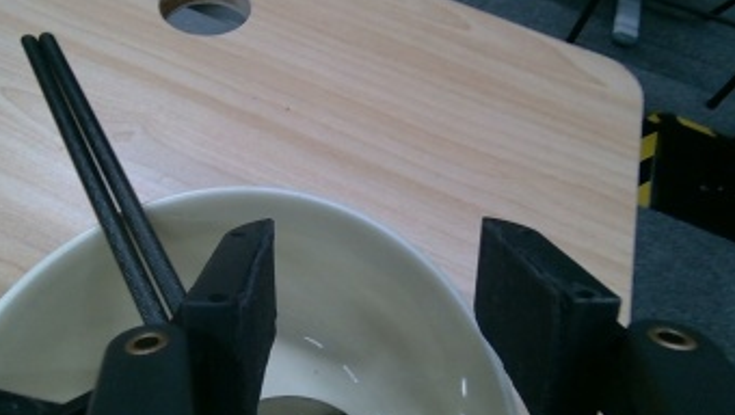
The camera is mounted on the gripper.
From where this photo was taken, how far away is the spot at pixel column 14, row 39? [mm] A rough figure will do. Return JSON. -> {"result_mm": 222}
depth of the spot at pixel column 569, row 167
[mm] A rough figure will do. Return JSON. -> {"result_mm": 249}
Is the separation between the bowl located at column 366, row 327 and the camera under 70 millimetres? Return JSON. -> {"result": false}
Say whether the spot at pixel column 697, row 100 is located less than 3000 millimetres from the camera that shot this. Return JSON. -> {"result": true}
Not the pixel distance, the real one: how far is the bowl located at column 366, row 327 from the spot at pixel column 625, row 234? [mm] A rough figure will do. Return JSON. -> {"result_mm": 155}
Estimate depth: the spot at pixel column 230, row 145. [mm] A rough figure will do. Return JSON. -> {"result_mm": 215}
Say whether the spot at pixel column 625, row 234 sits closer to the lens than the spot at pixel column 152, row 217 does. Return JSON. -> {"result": false}
